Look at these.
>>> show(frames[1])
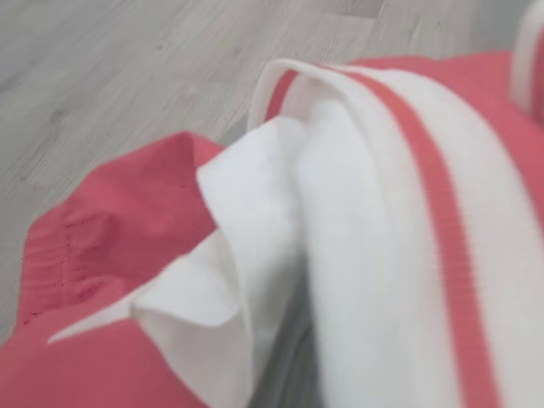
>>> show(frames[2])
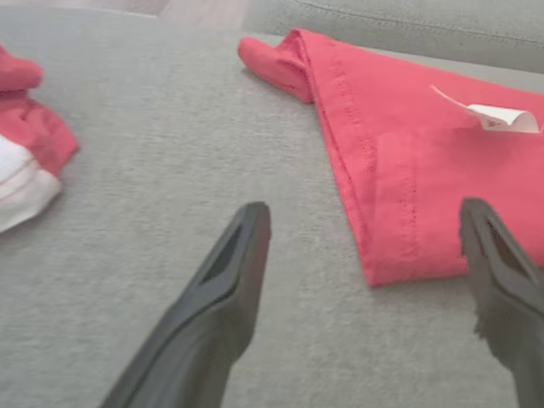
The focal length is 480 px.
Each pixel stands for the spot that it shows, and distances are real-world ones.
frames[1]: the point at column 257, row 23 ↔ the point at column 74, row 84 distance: 0.394m
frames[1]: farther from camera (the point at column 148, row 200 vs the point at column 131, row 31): the point at column 131, row 31
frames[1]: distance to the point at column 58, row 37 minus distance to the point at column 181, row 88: 0.185m
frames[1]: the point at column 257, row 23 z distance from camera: 1.082m
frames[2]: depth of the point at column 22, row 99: 0.243m
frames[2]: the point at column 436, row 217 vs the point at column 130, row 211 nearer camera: the point at column 436, row 217
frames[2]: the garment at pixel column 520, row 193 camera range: 0.187m
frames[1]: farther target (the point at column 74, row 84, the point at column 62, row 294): the point at column 74, row 84
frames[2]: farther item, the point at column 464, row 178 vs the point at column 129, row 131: the point at column 129, row 131
